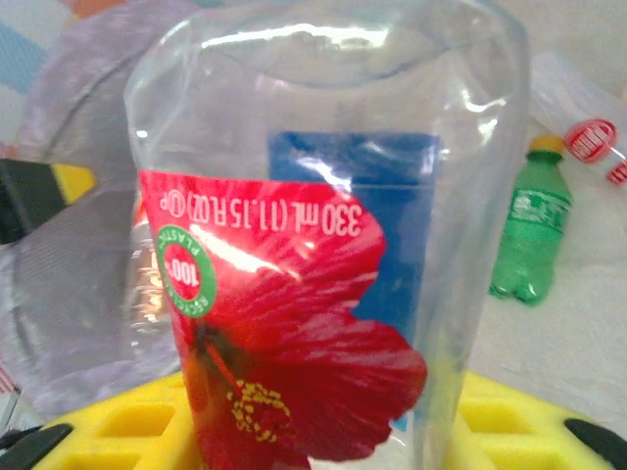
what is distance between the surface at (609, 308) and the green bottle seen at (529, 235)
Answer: 3.9 in
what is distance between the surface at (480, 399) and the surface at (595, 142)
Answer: 14.5 in
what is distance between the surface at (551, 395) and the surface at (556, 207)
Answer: 6.7 in
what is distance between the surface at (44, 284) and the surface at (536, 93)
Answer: 18.9 in
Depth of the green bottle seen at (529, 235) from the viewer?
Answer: 13.3 in
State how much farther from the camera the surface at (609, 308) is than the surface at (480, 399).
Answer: 10.7 in
